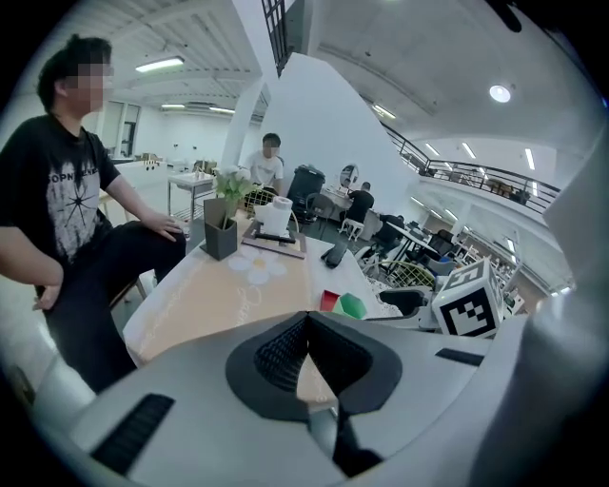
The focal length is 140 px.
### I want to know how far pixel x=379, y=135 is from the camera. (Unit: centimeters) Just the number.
276.7

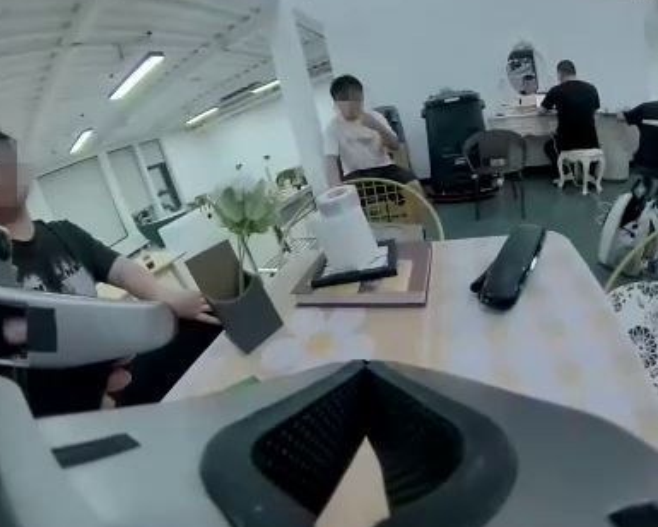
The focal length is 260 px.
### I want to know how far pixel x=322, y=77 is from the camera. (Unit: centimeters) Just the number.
348.7

